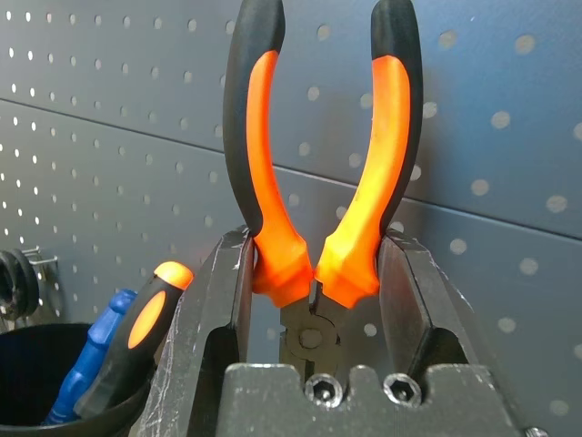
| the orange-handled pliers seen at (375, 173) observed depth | 0.121 meters |
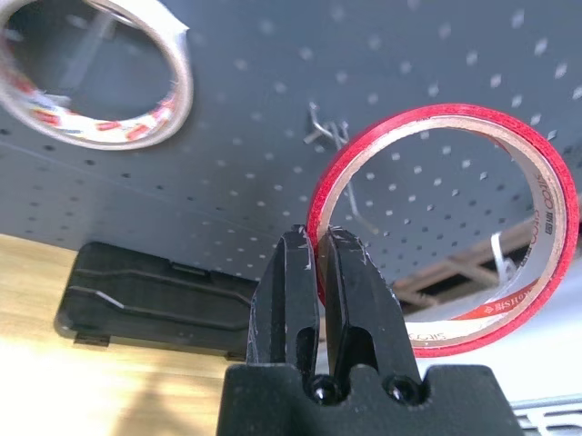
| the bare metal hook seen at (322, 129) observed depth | 0.234 meters |
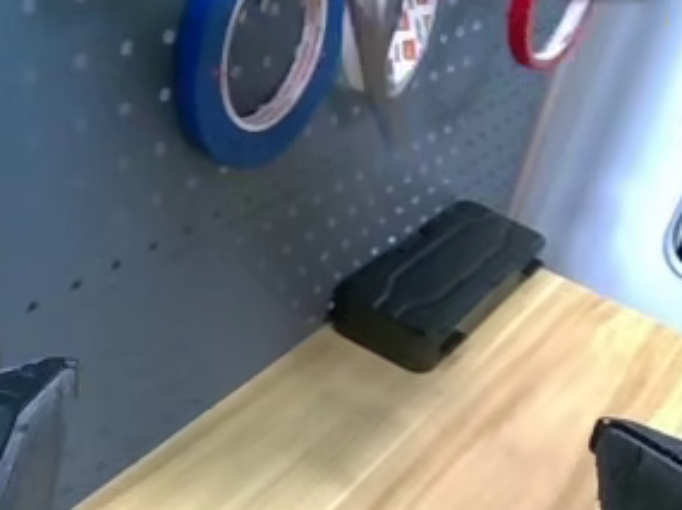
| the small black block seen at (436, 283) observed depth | 0.646 meters |
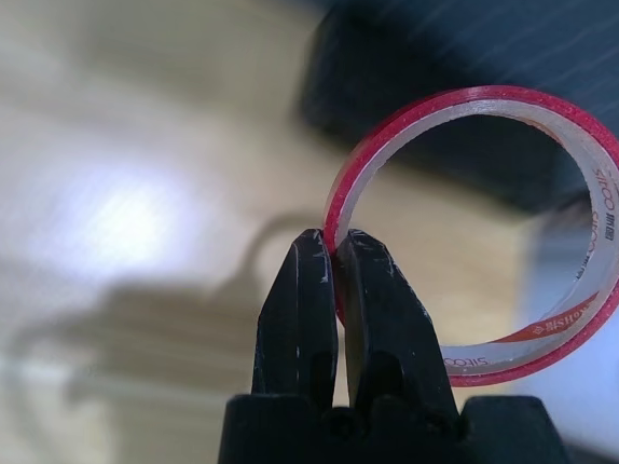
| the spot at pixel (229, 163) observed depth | 0.235 meters |
